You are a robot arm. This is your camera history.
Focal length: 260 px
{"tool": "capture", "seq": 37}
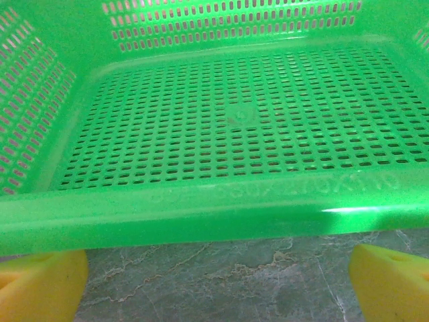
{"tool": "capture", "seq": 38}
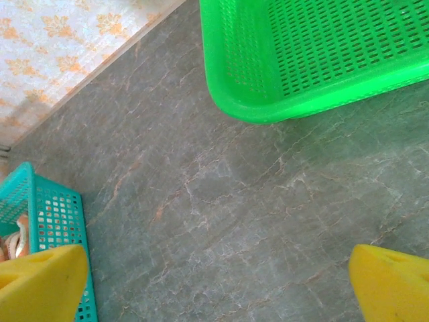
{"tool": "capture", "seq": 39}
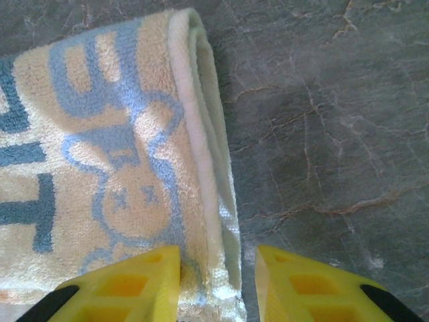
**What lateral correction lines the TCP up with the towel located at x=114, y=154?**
4.1 centimetres to the left

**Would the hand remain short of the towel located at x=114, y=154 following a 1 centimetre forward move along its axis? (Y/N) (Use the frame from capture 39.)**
Y

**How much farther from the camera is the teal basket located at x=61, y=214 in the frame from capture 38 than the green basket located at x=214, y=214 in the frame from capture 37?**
36.3 centimetres

